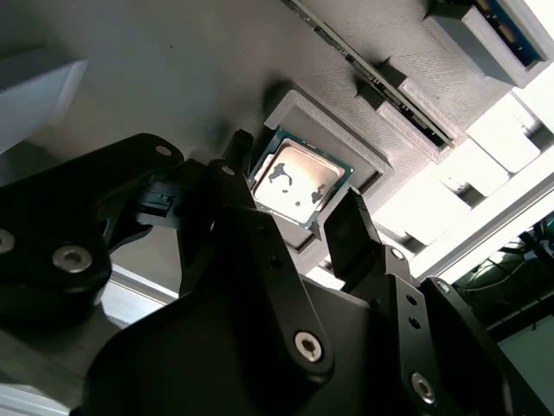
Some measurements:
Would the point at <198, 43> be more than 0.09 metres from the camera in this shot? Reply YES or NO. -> YES
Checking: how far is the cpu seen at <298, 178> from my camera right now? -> 14.6 centimetres
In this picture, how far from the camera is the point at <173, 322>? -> 6.4 centimetres
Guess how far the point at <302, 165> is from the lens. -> 14.3 centimetres
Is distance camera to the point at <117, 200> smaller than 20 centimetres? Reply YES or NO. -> YES
